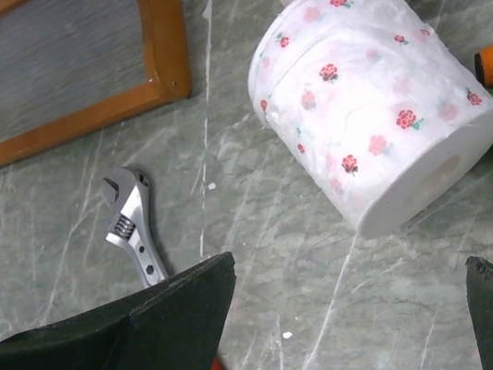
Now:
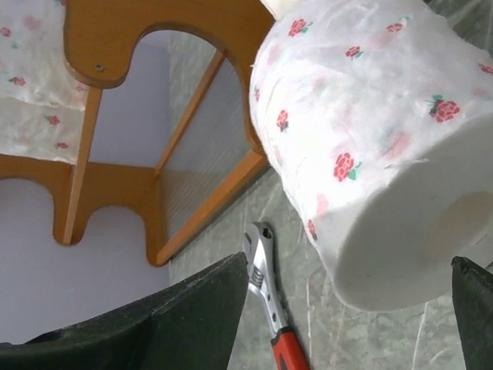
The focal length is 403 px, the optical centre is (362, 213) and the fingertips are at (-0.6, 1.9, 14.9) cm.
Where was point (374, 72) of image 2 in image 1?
[421, 60]
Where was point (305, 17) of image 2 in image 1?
out of view
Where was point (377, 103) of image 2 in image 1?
[428, 81]
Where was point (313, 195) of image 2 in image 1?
[367, 135]
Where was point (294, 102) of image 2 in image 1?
[345, 61]
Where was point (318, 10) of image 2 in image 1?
out of view
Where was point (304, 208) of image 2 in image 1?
[341, 145]
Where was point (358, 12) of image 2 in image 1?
[392, 9]
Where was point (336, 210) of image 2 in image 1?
[396, 149]
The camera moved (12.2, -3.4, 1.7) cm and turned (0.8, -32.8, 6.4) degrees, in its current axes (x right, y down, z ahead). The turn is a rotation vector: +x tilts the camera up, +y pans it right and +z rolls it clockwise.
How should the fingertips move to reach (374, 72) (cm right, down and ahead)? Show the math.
Match in image 1: (421, 60)
Lens distortion: small
With the camera's turn undone = (421, 60) rotated by (-0.8, 32.8, -6.4) degrees = (686, 0)
Parallax in x = 686 - 374 = 312 px
Pixels from centre = 686 - 362 = 324 px
Depth = (focal length * move right - pixels from centre * move ahead) / parallax = (403 * 12.2 - 324 * 1.7) / 312 = (4916.6 - 550.8) / 312 = 4365.8 / 312 = 14.0 cm
Right of the camera = (x - centre x) * depth / focal length = (374 - 362) * 14.0 / 403 = 0.4 cm
Down from the camera = (y - centre y) * depth / focal length = (72 - 213) * 14.0 / 403 = -4.9 cm
From the fingertips = (right, down, depth) - fingertips = (0.4, -4.9, 14.0) - (-0.6, 1.9, 14.9) = (1.0, -6.8, -0.9) cm
Would closing now pinch that exact spot? no
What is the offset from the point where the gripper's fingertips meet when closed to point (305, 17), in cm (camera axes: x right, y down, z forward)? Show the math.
Match in image 1: out of view, so can't triangulate
Estimated depth: about 17.5 cm
Right of the camera = (x - centre x) * depth / focal length = (305 - 362) * 17.5 / 403 = -2.5 cm
Down from the camera = (y - centre y) * depth / focal length = (17 - 213) * 17.5 / 403 = -8.5 cm
From the fingertips = (right, down, depth) - fingertips = (-2.5, -8.5, 17.5) - (-0.6, 1.9, 14.9) = (-1.9, -10.4, 2.6) cm
Would closing now pinch that exact spot? no
